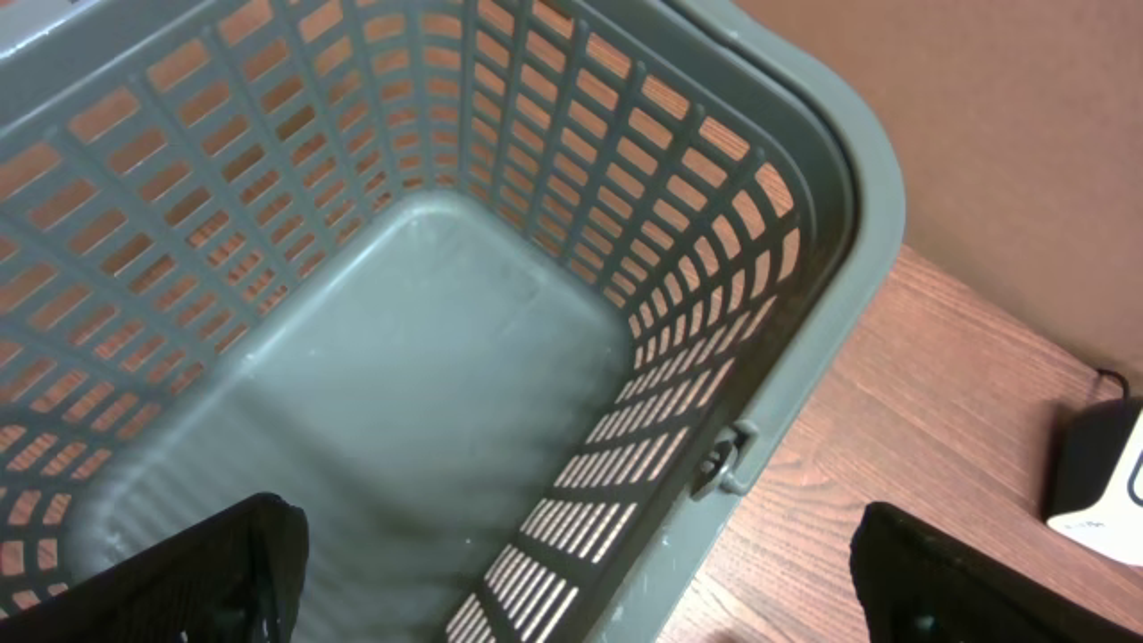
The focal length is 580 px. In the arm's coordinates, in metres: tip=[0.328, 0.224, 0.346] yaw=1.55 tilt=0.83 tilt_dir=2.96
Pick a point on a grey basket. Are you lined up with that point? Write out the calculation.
Grey basket: pixel (447, 252)
Spot straight below the gripper: (487, 537)
Offset right in the picture ~ -0.045 m
Offset up in the picture ~ 0.212 m
Picture right, in the arm's axes = (cos(yaw), sin(yaw)) = (cos(1.55), sin(1.55)) = (0.021, 1.000)
Picture up, in the arm's axes = (-sin(yaw), cos(yaw)) = (-1.000, 0.021)
Move = offset right * picture right + offset up * picture up = -0.045 * (0.021, 1.000) + 0.212 * (-1.000, 0.021) = (-0.213, -0.041) m
Target = tip + move = (0.328, 0.224) + (-0.213, -0.041) = (0.115, 0.183) m
Distance to move = sqrt((-0.213)**2 + (-0.041)**2) = 0.217 m
Lined up (within 0.02 m)? 0.217 >= 0.02, so no
